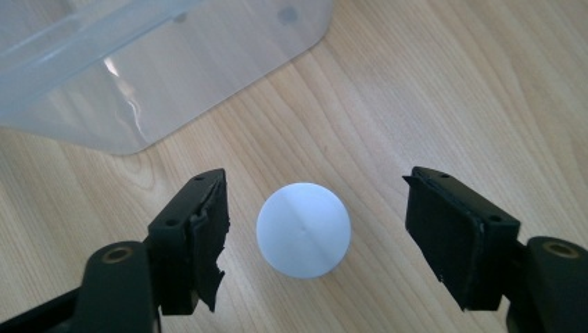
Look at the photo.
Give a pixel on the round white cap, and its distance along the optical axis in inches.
(303,229), 5.0 inches
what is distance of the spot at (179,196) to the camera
3.2 inches.
